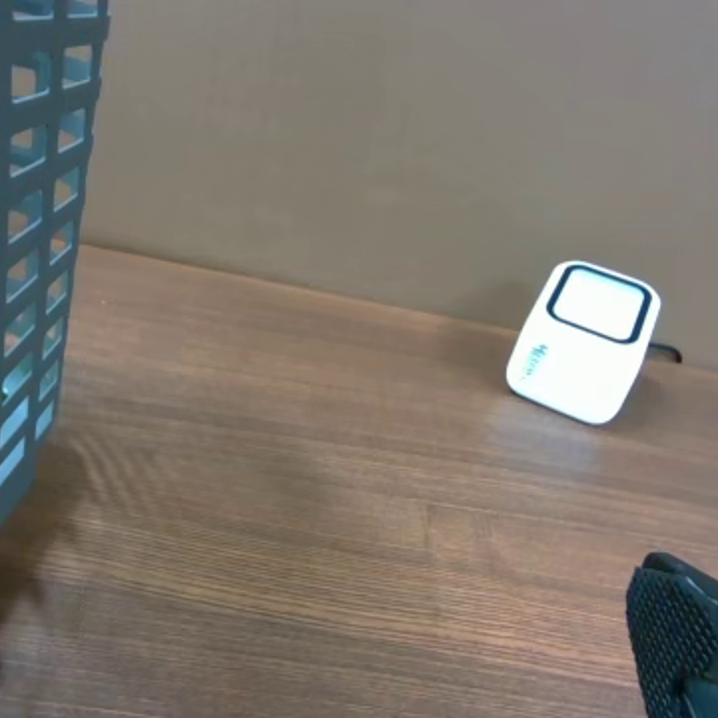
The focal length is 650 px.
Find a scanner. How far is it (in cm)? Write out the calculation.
Pixel: (587, 344)
Edge pixels: (527, 315), (640, 365)
Size in pixels = sqrt((640 - 527)^2 + (365 - 315)^2) = 124 px
True size ≈ 9.0 cm
Depth = focal length * true size / size in pixels = 650 * 9.0 / 124 = 47.2 cm
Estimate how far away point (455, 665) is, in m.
0.29
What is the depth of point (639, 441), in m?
0.49
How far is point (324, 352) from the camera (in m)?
0.53
